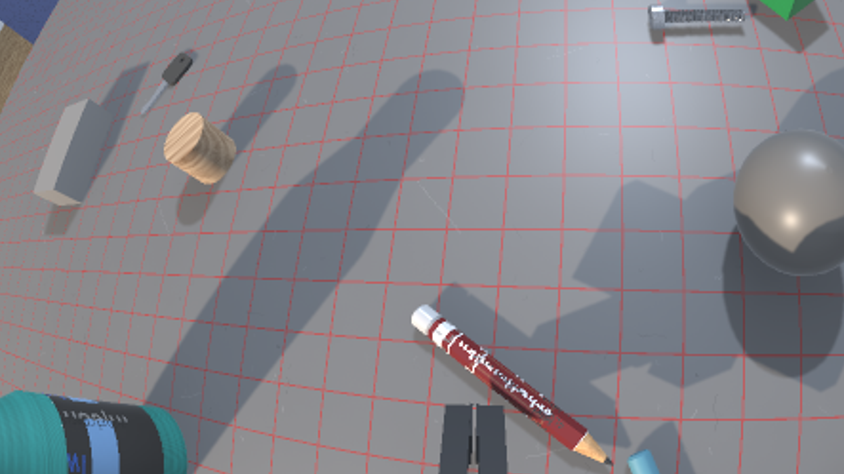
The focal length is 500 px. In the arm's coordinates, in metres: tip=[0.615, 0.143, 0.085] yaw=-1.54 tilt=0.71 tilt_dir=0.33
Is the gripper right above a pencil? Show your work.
Pencil: pixel (507, 383)
Going straight down, the gripper lands at: (484, 417)
Error right in the image: about 0.009 m
Error up in the image: about 0.011 m
Image right, in the arm's axes = (cos(yaw), sin(yaw)) = (cos(-1.54), sin(-1.54)) = (0.031, -1.000)
Image up, in the arm's axes = (-sin(yaw), cos(yaw)) = (1.000, 0.031)
Move = error right * image right + error up * image up = 0.009 * (0.031, -1.000) + 0.011 * (1.000, 0.031) = (0.011, -0.009) m
New position = tip + move = (0.615, 0.143) + (0.011, -0.009) = (0.626, 0.134) m
Distance to move = sqrt(0.011^2 + (-0.009)^2) = 0.014 m
Lined up (within 0.02 m)? 0.014 < 0.02, so yes
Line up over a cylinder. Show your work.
Cylinder: pixel (199, 149)
Going straight down, the gripper lands at: (484, 417)
Error right in the image: about -0.135 m
Error up in the image: about 0.111 m
Image right, in the arm's axes = (cos(yaw), sin(yaw)) = (cos(-1.54), sin(-1.54)) = (0.031, -1.000)
Image up, in the arm's axes = (-sin(yaw), cos(yaw)) = (1.000, 0.031)
Move = error right * image right + error up * image up = -0.135 * (0.031, -1.000) + 0.111 * (1.000, 0.031) = (0.107, 0.138) m
New position = tip + move = (0.615, 0.143) + (0.107, 0.138) = (0.722, 0.281) m
Distance to move = sqrt(0.107^2 + 0.138^2) = 0.175 m
Already lined up (within 0.02 m)? 0.175 >= 0.02, so no
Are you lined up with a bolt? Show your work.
Bolt: pixel (690, 16)
Going straight down, the gripper lands at: (484, 417)
Error right in the image: about 0.090 m
Error up in the image: about 0.159 m
Image right, in the arm's axes = (cos(yaw), sin(yaw)) = (cos(-1.54), sin(-1.54)) = (0.031, -1.000)
Image up, in the arm's axes = (-sin(yaw), cos(yaw)) = (1.000, 0.031)
Move = error right * image right + error up * image up = 0.090 * (0.031, -1.000) + 0.159 * (1.000, 0.031) = (0.162, -0.085) m
New position = tip + move = (0.615, 0.143) + (0.162, -0.085) = (0.777, 0.058) m
Distance to move = sqrt(0.162^2 + (-0.085)^2) = 0.183 m
Lined up (within 0.02 m)? 0.183 >= 0.02, so no
